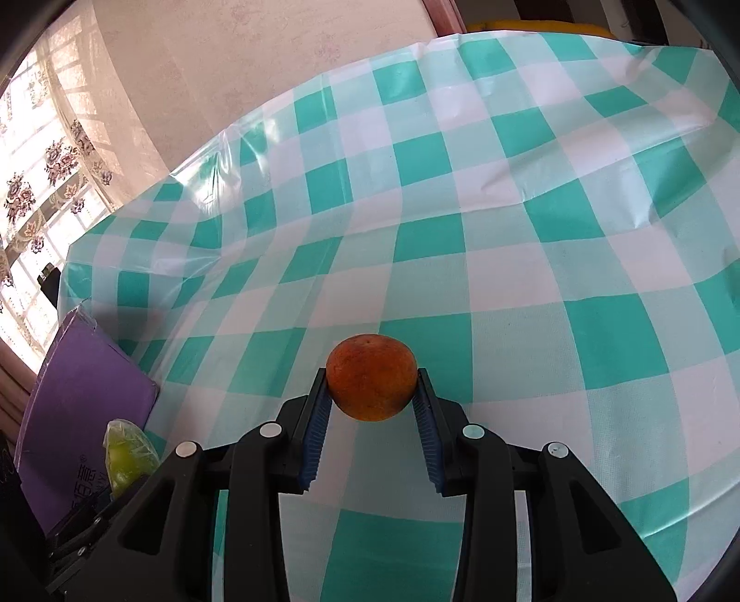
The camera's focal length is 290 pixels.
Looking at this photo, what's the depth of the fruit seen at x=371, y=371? 0.103 m
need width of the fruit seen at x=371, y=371 0.035 m
